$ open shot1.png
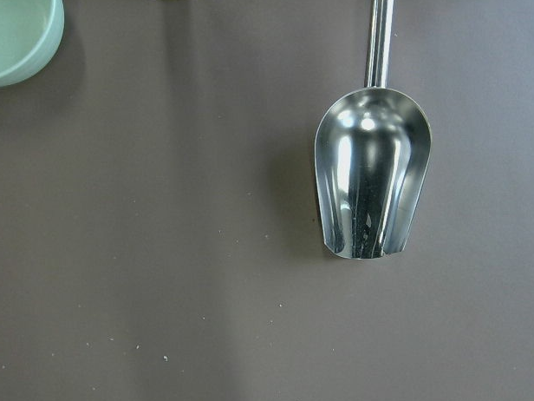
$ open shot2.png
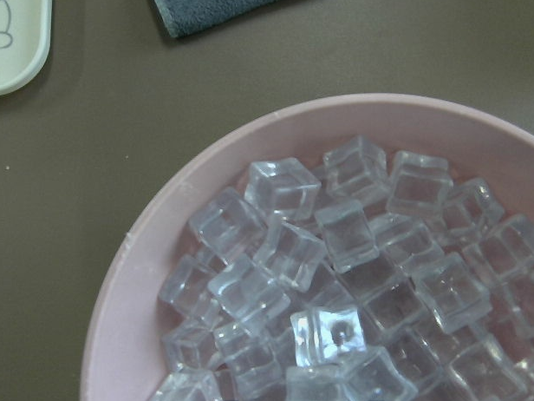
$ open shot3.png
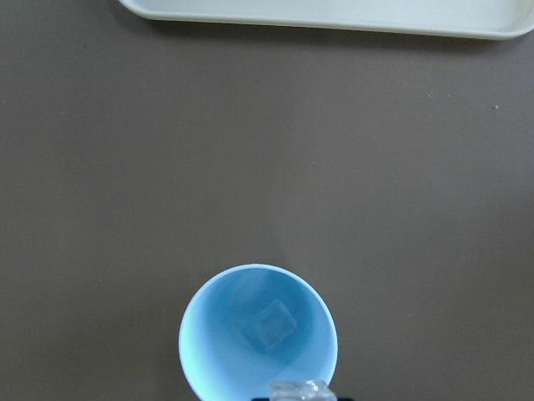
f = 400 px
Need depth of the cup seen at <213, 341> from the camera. Roughly 9.4 in
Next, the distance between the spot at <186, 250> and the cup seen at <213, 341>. Roughly 2.7 in
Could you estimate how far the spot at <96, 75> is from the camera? Roughly 11.4 in
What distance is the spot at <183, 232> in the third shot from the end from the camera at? Roughly 14.6 in
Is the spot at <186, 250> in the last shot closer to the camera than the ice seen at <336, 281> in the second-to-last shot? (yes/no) No
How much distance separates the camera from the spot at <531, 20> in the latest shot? Roughly 10.7 in
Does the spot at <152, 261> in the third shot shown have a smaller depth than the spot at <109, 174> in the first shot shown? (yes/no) Yes
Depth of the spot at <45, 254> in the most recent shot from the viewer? Roughly 11.2 in
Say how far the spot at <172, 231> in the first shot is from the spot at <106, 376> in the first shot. Roughly 5.7 in
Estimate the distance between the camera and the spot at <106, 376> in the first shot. Roughly 14.2 in
